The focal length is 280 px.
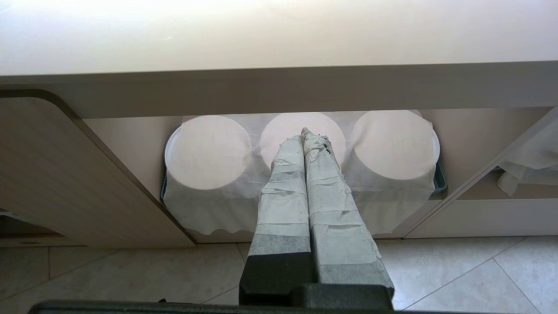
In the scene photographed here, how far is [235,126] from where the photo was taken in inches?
32.58

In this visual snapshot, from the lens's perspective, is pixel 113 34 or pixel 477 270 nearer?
pixel 113 34

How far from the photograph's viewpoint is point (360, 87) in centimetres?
38.8

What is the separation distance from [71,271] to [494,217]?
156.8cm

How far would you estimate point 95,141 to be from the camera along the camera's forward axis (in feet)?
1.60

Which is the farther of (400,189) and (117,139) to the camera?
(400,189)

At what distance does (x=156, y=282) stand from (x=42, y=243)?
0.48 m

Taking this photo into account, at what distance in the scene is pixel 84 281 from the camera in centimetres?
105.7

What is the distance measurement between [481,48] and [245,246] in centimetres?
98.3

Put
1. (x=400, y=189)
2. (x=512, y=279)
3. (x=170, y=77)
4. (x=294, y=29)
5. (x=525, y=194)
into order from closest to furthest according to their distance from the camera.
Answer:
(x=170, y=77) → (x=294, y=29) → (x=400, y=189) → (x=525, y=194) → (x=512, y=279)

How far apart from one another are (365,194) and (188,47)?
0.57 meters

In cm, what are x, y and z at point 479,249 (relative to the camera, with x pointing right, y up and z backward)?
(80.9, -36.6, -110.0)

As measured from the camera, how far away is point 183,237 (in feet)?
3.18

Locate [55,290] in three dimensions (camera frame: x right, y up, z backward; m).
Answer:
(-0.849, -0.499, -1.045)

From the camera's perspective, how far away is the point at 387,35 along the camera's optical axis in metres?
0.38

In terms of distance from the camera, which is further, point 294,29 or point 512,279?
point 512,279

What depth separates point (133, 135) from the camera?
62.5cm

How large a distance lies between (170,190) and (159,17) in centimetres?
45.5

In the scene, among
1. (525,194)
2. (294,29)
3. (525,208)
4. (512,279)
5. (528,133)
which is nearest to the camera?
(294,29)

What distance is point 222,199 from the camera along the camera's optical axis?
2.436ft

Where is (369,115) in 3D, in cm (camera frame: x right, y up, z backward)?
(26.9, 12.9, -82.6)

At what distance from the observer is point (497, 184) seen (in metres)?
0.80

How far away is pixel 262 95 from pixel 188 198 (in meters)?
0.45
